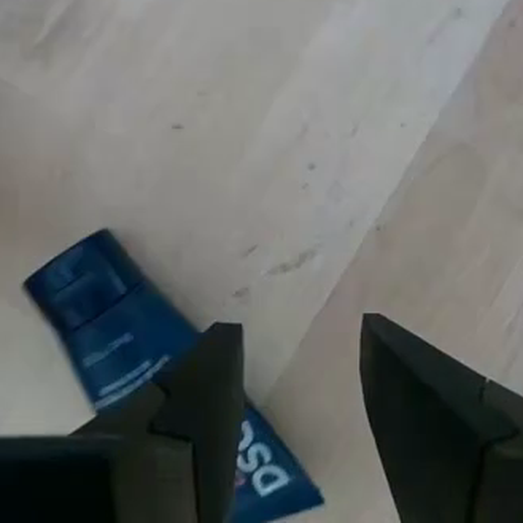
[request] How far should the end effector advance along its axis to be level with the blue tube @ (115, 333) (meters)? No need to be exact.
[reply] 0.02 m in the pointing direction.
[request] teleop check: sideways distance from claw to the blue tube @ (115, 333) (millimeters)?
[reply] From here, 47 mm left.
